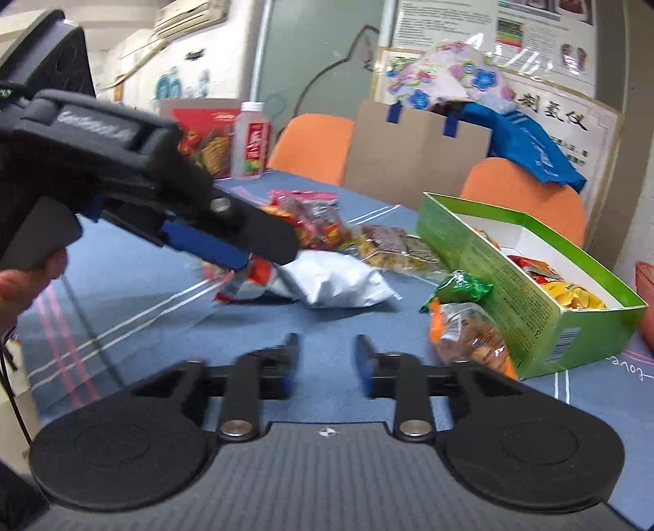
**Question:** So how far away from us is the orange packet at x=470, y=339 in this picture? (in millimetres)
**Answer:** 183 mm.

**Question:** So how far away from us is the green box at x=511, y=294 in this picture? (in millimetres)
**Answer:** 221 mm.

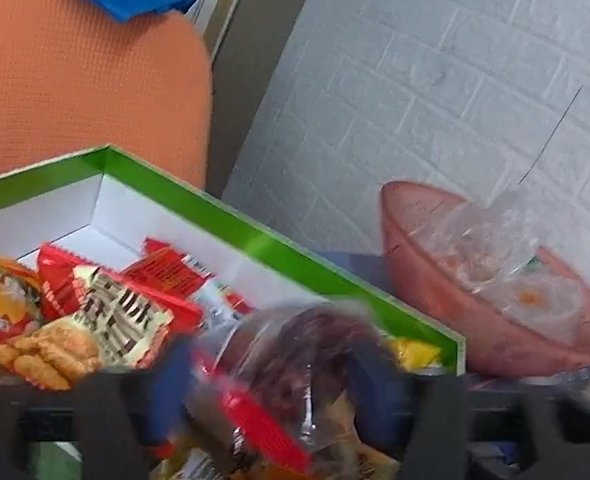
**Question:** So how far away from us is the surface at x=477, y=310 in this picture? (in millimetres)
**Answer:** 326 mm.

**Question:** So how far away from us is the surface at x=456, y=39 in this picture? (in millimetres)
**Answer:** 654 mm.

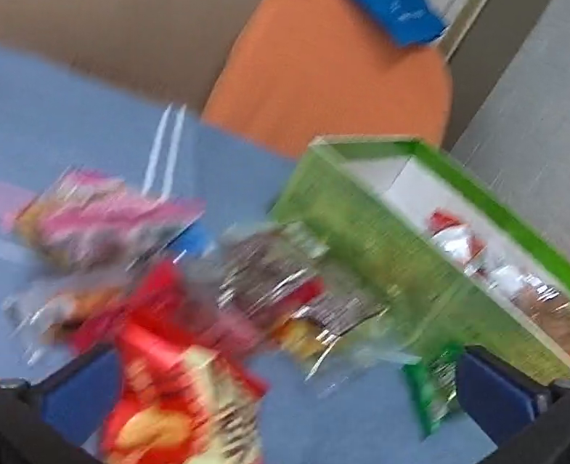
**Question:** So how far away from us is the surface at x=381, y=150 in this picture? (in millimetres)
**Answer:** 463 mm.

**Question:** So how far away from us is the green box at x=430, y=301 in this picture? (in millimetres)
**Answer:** 325 mm.

